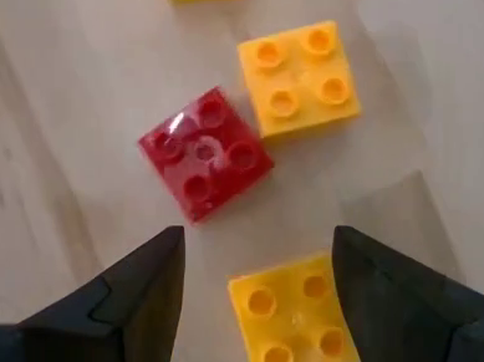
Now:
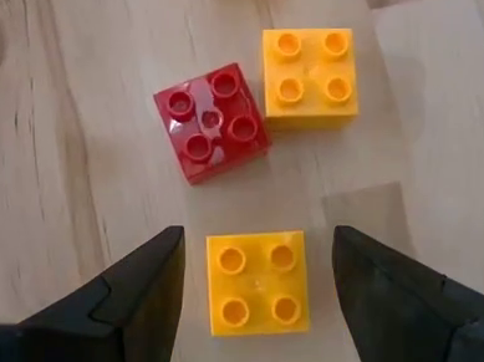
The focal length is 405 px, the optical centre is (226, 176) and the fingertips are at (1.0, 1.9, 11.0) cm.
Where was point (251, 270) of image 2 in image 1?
[285, 309]
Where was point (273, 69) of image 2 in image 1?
[258, 84]
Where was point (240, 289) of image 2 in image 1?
[278, 332]
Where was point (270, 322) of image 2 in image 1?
[318, 361]
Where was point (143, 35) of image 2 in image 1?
[113, 78]
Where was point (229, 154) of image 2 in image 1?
[233, 187]
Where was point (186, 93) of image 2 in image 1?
[171, 133]
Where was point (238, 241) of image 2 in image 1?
[264, 280]
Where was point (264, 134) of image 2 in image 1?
[265, 157]
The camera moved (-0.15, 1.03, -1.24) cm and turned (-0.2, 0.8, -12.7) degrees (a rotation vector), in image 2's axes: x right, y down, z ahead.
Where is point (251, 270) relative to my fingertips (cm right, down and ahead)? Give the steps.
Match in image 1: (285, 309)
Lens distortion: small
With the camera's turn undone = (285, 309) rotated by (0.2, -0.8, 12.7) degrees = (249, 316)
Shift in y = 316 - 270 = 46 px
Pixels from centre = 316 - 176 = 140 px
Depth = (focal length * move down - pixels from centre * move ahead) / shift = (405 * 1.03 - 140 * (-1.24)) / 46 = (417.15 - (-173.6)) / 46 = 590.75 / 46 = 12.8 cm
Right of the camera = (x - centre x) * depth / focal length = (251 - 226) * 12.8 / 405 = 0.8 cm
Down from the camera = (y - centre y) * depth / focal length = (270 - 176) * 12.8 / 405 = 3.0 cm
Offset = (right, down, depth) - fingertips = (0.8, 3.0, 12.8) - (1.0, 1.9, 11.0) = (-0.2, 1.1, 1.8) cm
Between the fingers? maybe
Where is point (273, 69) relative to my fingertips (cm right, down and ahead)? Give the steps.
Match in image 1: (258, 84)
Lens distortion: small
With the camera's turn undone = (258, 84) rotated by (0.2, -0.8, 12.7) degrees = (272, 91)
Shift in y = 91 - 69 = 22 px
Pixels from centre = 91 - 176 = -85 px
Depth = (focal length * move down - pixels from centre * move ahead) / shift = (405 * 1.03 - (-85) * (-1.24)) / 22 = (417.15 - 105.4) / 22 = 311.75 / 22 = 14.2 cm
Right of the camera = (x - centre x) * depth / focal length = (273 - 226) * 14.2 / 405 = 1.6 cm
Down from the camera = (y - centre y) * depth / focal length = (69 - 176) * 14.2 / 405 = -3.8 cm
Offset = (right, down, depth) - fingertips = (1.6, -3.8, 14.2) - (1.0, 1.9, 11.0) = (0.6, -5.7, 3.2) cm
Between the fingers? no
